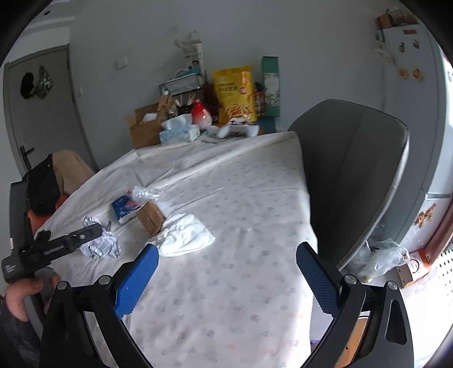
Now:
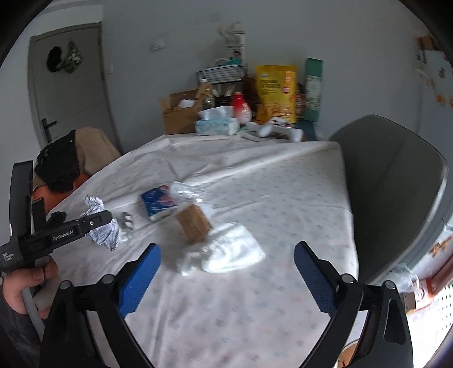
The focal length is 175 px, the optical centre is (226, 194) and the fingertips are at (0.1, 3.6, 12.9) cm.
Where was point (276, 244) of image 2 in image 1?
[227, 228]
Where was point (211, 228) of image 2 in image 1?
[165, 220]
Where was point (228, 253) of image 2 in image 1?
[179, 239]
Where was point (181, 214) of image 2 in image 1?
[140, 212]
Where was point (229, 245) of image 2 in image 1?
[180, 232]
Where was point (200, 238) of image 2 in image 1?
[157, 230]
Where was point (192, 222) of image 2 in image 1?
[148, 217]
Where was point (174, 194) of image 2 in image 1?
[135, 197]
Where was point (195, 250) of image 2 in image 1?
[152, 240]
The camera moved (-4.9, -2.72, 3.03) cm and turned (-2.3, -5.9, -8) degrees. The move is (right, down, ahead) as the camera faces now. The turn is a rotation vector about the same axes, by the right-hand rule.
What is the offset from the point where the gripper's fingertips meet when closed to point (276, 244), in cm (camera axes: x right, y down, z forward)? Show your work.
In image 1: (227, 228)
Lens distortion: too large to triangulate
Depth ≈ 22.9 cm
Right of the camera ≈ 6.9 cm
Down from the camera ≈ 7.0 cm
From the fingertips = (right, down, depth) - fingertips = (6.9, 7.0, 22.9) - (0.1, 3.6, 12.9) = (6.8, 3.4, 10.0) cm
Would the fingertips close on that exact spot? no
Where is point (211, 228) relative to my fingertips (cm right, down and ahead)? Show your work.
In image 1: (165, 220)
Lens distortion: too large to triangulate
Depth ≈ 22.4 cm
Right of the camera = (x - centre x) * depth / focal length = (211 - 226) * 22.4 / 175 = -1.9 cm
Down from the camera = (y - centre y) * depth / focal length = (228 - 194) * 22.4 / 175 = 4.4 cm
From the fingertips = (right, down, depth) - fingertips = (-1.9, 4.4, 22.4) - (0.1, 3.6, 12.9) = (-2.0, 0.8, 9.5) cm
Would the fingertips close on that exact spot? no
